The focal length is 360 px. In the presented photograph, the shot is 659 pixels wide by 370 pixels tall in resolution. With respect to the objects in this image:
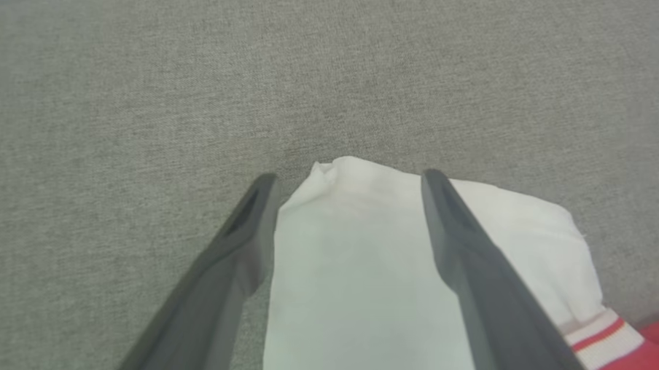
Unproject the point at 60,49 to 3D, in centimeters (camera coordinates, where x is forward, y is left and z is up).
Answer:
(19.0, 13.9, 7.0)

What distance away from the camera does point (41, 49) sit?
0.625ft

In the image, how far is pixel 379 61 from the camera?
0.185 metres

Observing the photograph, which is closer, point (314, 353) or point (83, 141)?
point (314, 353)

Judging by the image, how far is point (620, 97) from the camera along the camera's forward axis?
0.179 m

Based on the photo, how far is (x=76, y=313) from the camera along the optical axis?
0.160 m

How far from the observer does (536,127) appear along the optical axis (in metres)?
0.174

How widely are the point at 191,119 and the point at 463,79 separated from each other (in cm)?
14.1

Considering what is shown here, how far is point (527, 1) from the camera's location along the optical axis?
0.196 meters

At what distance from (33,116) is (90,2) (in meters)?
0.070

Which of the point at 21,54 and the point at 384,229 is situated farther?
the point at 21,54

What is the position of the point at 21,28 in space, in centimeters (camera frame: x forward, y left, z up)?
(19.4, 16.4, 8.4)

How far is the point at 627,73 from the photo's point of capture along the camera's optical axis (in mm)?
183

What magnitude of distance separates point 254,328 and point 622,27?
0.265 m

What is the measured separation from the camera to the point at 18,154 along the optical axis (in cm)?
17.6

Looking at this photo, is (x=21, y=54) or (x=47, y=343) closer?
(x=47, y=343)

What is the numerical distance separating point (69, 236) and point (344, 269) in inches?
4.73

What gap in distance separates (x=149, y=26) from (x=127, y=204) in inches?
3.81

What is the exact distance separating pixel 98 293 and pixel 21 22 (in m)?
0.153

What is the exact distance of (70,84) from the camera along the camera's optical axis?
0.185m

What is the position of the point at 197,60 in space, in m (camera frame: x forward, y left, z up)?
(0.187, 0.068, 0.065)
